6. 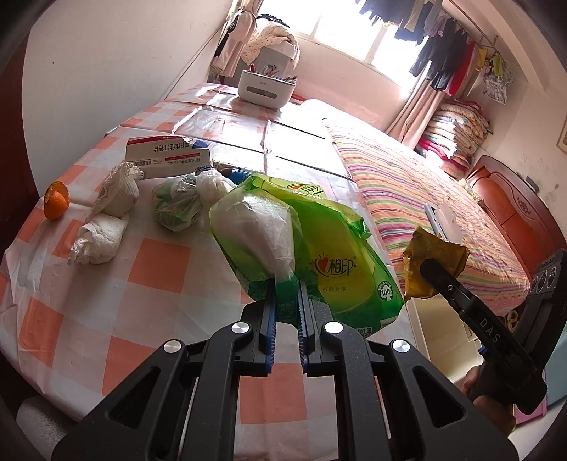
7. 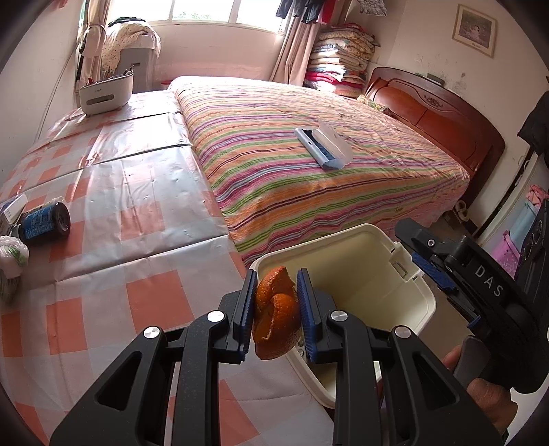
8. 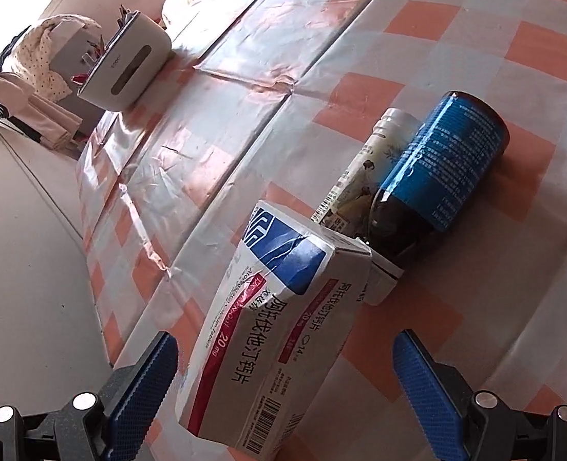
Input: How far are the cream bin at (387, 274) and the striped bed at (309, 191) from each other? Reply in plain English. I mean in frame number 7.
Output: I'd say 7.3 inches.
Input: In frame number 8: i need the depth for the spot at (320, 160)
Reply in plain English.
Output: About 8.7 inches.
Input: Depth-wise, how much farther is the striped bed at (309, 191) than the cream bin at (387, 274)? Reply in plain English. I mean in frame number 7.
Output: It's 2.0 inches farther away.
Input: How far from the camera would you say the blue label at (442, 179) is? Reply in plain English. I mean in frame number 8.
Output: It's 4.9 inches away.
